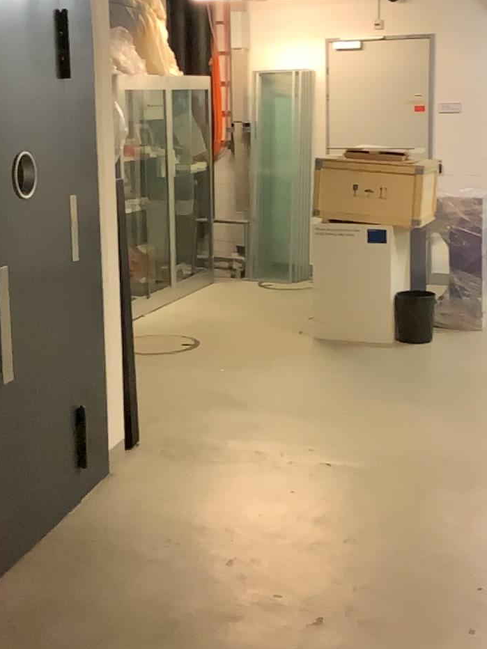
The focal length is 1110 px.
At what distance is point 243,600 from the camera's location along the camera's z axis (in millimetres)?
4162

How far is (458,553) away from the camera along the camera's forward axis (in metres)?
4.49

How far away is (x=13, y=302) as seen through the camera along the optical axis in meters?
4.55

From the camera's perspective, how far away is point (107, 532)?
4.82 meters

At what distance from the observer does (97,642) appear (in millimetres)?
3886

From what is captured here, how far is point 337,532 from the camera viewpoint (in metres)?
4.75
